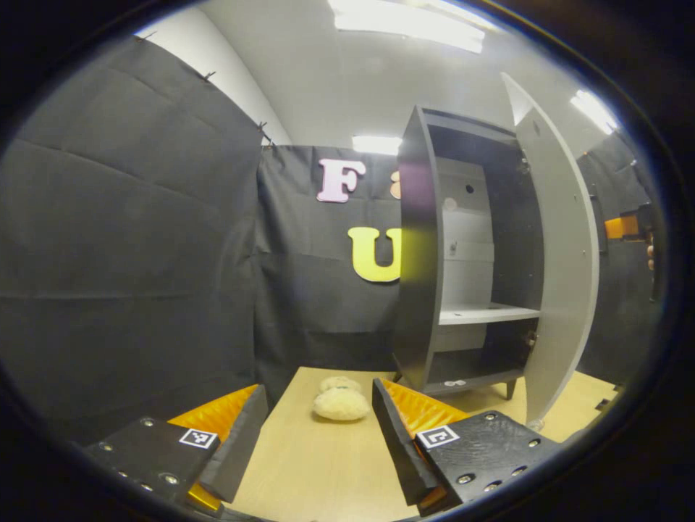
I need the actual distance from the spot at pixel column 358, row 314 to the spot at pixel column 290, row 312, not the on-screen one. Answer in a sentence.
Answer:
The distance from the spot at pixel column 358, row 314 to the spot at pixel column 290, row 312 is 0.379 m.
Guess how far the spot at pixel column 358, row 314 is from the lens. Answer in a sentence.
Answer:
Measured from the camera, the spot at pixel column 358, row 314 is 1.264 m away.
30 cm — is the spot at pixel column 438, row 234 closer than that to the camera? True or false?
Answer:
False.
